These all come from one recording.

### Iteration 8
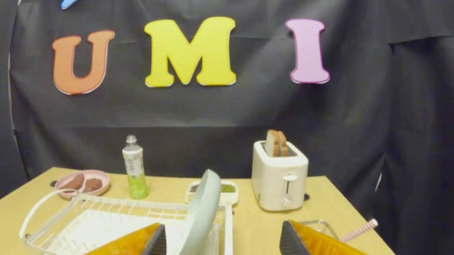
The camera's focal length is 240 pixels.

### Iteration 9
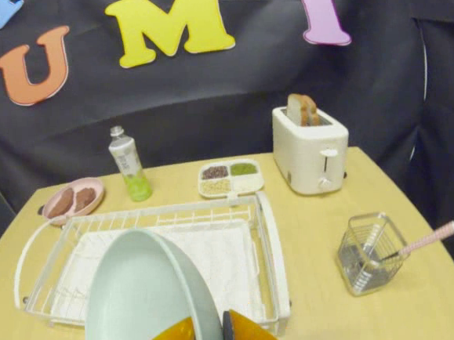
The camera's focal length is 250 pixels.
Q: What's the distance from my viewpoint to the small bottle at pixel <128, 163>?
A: Roughly 23 inches.
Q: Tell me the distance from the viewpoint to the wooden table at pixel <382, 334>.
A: Roughly 10 inches.
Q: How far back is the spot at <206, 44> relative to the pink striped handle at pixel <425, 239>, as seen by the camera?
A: Roughly 16 inches.
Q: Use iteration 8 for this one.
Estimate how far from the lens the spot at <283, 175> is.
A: Roughly 23 inches.
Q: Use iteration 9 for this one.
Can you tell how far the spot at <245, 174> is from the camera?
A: Roughly 27 inches.
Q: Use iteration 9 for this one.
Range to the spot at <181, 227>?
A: Roughly 20 inches.
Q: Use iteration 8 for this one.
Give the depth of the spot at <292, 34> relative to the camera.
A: Roughly 34 inches.
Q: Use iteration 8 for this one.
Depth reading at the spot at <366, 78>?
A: Roughly 35 inches.
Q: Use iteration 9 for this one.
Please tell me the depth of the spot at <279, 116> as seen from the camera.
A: Roughly 24 inches.
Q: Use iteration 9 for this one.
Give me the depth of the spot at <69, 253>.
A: Roughly 18 inches.
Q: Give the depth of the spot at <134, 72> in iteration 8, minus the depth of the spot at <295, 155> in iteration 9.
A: 12 inches.
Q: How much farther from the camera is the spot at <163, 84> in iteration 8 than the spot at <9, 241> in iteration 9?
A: 13 inches.
